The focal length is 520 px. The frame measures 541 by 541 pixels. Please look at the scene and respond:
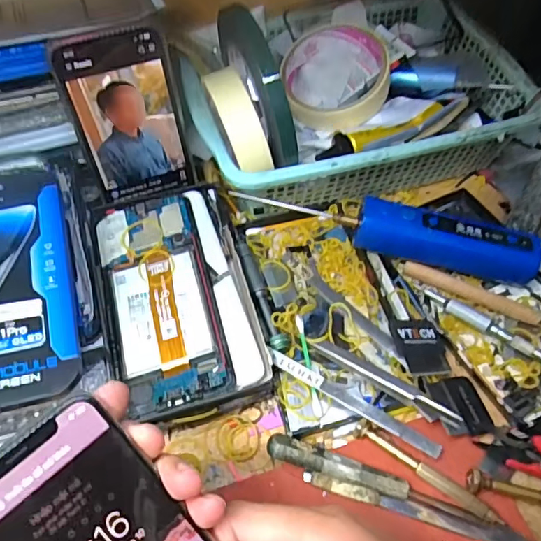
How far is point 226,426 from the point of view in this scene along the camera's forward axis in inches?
13.32

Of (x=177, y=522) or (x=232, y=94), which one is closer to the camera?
(x=177, y=522)

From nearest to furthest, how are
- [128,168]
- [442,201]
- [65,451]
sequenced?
[65,451] → [128,168] → [442,201]

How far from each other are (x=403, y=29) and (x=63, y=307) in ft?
1.254

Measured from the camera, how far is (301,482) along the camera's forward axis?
0.314 meters

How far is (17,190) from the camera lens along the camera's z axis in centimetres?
34.2

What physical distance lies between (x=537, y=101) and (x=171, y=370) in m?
0.344

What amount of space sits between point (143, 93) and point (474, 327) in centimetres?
28.4

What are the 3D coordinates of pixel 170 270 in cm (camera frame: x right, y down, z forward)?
(-7.0, 0.0, 36.2)

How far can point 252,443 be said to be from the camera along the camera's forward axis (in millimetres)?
333

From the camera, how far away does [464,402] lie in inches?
13.40

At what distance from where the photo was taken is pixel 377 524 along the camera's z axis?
0.299 m

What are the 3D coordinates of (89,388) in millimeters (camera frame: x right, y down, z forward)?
(-110, 72, 317)

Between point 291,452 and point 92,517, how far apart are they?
0.136 meters

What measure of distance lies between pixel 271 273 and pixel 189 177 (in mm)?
105

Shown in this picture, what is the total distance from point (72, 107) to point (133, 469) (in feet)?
0.817

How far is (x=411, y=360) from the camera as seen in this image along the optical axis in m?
0.347

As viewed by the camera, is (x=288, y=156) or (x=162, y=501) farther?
(x=288, y=156)

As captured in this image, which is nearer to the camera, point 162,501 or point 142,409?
point 162,501

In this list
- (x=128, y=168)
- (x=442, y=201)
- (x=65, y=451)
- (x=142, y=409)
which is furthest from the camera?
(x=442, y=201)

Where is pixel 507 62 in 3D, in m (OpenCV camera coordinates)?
(0.198, -0.173, 0.435)

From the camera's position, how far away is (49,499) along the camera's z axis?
0.199 metres

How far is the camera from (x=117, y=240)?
38.0 centimetres
